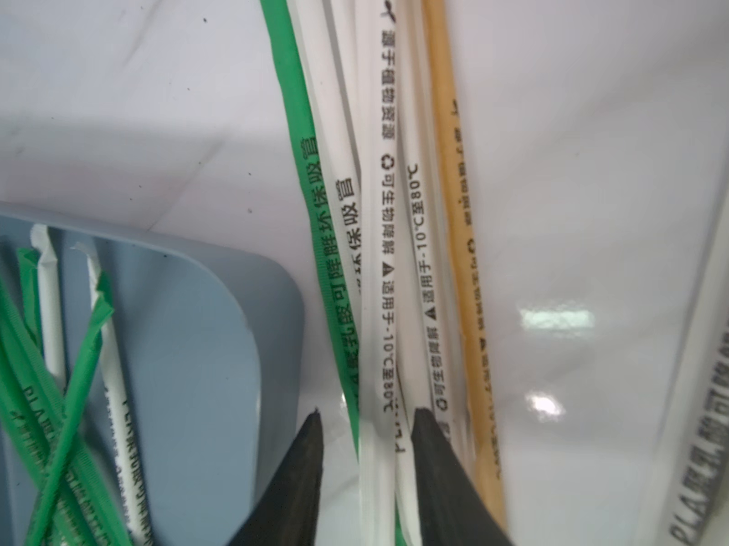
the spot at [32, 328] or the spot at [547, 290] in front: spot at [547, 290]
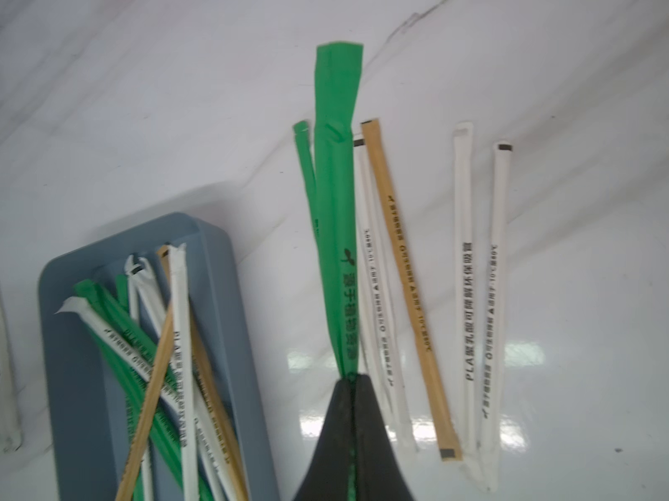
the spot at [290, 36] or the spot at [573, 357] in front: spot at [573, 357]
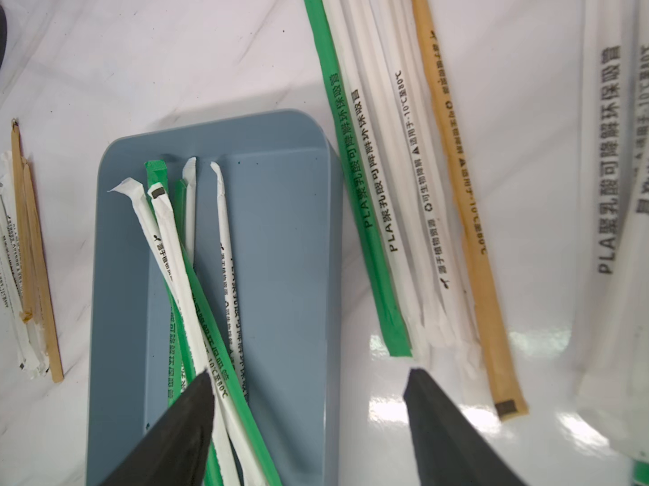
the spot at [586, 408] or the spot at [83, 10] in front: spot at [586, 408]
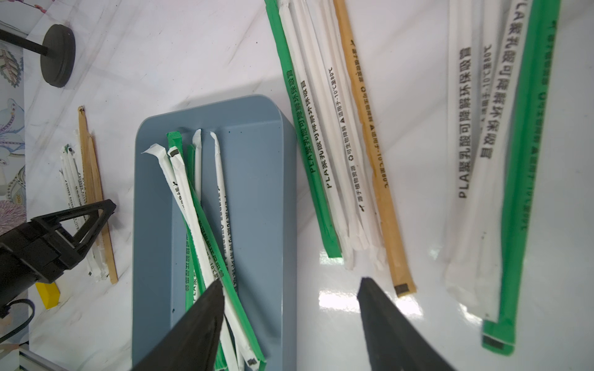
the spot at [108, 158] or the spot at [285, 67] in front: spot at [285, 67]
